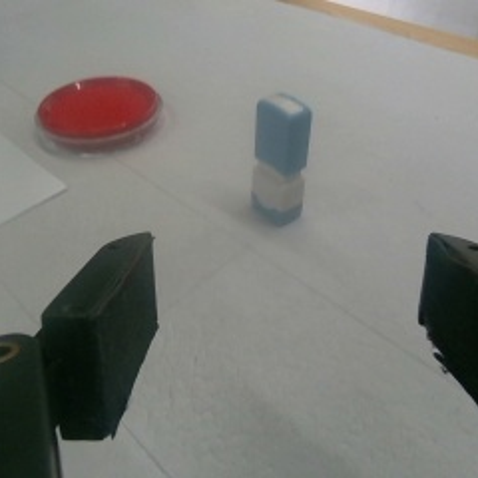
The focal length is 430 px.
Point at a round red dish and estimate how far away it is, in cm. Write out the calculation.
Location: (98, 108)
Endpoints: (38, 107), (156, 107)
Size in the image = 156 - 38 = 118 px
Real size: about 7.5 cm
Depth = focal length * real size / size in the image = 430 * 7.5 / 118 = 27.3 cm
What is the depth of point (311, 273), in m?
0.198
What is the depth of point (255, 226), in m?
0.221
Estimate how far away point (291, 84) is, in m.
0.332
